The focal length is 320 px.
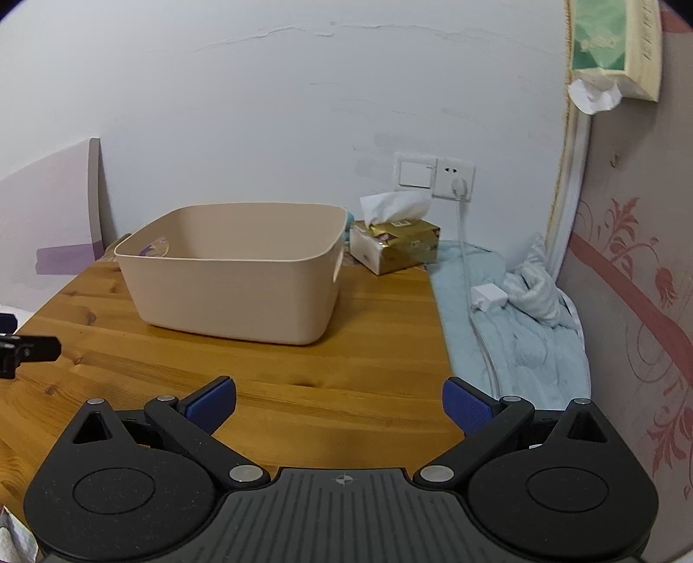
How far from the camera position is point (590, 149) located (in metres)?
0.489

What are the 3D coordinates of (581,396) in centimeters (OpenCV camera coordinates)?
(41.3, 16.0, 43.8)

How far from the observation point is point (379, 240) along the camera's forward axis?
50.8 cm

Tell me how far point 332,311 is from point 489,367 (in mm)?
256

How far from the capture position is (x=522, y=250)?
0.709m

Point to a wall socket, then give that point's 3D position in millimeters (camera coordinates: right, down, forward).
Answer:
(455, 178), at (238, -274, 634)

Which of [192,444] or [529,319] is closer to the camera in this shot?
[192,444]

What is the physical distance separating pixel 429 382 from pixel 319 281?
0.159 meters

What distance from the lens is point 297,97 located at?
570 mm

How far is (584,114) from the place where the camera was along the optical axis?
463 millimetres

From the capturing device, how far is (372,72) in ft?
1.739

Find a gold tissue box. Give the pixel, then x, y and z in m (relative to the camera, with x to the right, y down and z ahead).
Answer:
(394, 249), at (0.080, -0.089, 0.514)

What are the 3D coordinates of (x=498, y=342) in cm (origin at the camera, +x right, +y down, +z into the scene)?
(25.1, 6.2, 48.6)

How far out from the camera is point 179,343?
37.5 centimetres

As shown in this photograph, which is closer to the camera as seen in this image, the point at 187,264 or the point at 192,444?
the point at 192,444

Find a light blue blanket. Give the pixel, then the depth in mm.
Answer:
[511, 338], 496 mm

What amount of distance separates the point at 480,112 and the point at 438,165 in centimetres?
15.7

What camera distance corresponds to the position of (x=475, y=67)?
495 millimetres

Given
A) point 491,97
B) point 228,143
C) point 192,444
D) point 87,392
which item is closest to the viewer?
point 192,444

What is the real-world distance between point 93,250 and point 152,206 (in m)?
0.216
